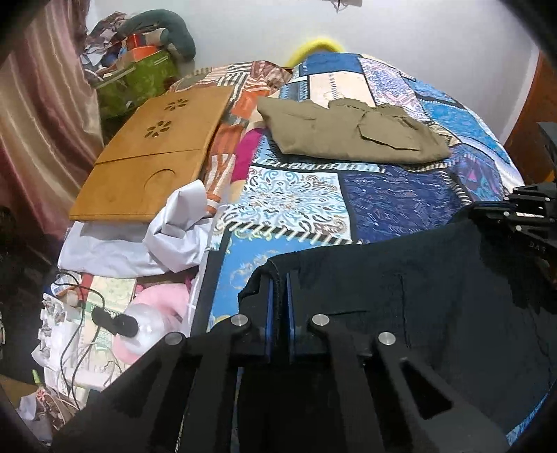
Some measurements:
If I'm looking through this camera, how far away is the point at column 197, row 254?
Estimated at 0.288 metres.
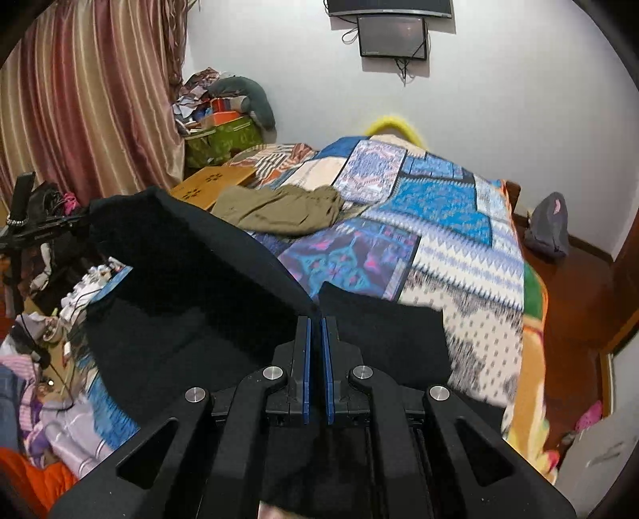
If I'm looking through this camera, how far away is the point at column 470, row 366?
Estimated at 0.261 metres.
